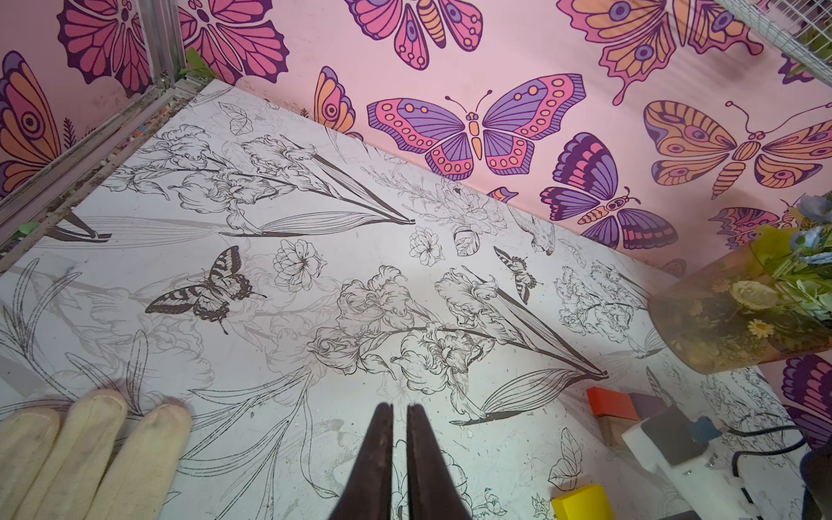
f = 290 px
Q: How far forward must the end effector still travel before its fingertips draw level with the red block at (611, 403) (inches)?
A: 7.4
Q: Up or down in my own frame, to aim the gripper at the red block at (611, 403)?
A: down
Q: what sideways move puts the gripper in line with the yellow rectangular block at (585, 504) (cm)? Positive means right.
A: 18.0
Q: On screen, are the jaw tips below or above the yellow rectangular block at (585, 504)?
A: above
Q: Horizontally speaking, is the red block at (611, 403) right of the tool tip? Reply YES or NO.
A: YES
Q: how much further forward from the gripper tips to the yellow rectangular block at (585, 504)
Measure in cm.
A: 8.9
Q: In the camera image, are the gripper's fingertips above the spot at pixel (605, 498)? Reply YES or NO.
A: YES
